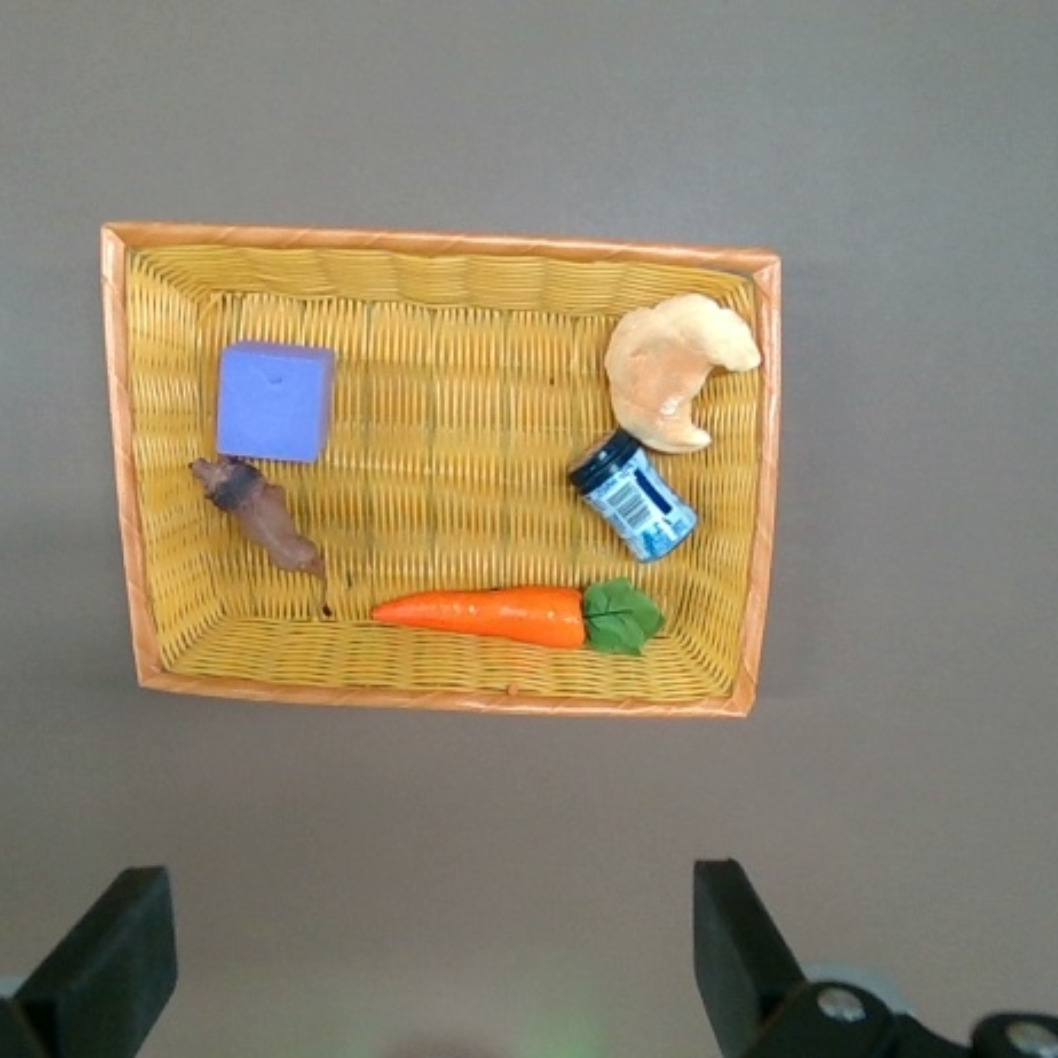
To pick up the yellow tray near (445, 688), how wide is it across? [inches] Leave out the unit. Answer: 11
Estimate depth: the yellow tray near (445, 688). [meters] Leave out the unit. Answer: 0.56
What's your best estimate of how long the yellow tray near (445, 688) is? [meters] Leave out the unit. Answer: 0.39
